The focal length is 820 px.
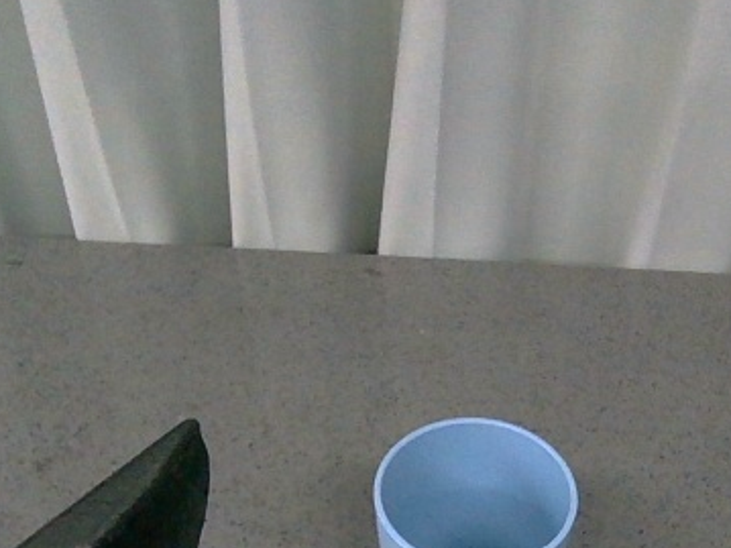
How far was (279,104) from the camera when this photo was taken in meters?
0.60

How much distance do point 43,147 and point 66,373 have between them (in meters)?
0.23

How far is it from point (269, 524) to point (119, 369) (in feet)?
0.59

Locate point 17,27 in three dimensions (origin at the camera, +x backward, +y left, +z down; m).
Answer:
(-0.635, 0.256, -0.183)

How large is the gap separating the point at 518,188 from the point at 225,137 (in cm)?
23.7

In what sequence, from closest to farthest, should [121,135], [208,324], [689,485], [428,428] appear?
[428,428] < [689,485] < [208,324] < [121,135]

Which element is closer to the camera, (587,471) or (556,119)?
(587,471)

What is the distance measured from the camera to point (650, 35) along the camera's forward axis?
22.02 inches

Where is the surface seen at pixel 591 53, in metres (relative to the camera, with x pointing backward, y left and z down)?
(-0.572, -0.163, -0.159)

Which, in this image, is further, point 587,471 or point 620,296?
point 620,296

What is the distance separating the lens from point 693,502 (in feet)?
1.40

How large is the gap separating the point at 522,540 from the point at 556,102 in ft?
1.16

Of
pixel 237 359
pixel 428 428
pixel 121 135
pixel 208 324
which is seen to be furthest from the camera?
pixel 121 135

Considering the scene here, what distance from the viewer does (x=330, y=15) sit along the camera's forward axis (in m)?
0.58

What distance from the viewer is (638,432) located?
47.6 centimetres

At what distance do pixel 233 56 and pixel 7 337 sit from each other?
9.93 inches

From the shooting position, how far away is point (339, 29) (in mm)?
588

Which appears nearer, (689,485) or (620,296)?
(689,485)

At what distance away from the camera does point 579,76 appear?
1.912 ft

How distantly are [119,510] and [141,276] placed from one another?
0.60 m

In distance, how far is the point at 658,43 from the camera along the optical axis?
1.837 feet

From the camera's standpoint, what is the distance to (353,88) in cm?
62.2

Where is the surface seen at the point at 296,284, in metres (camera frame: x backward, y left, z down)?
(-0.645, 0.052, 0.008)
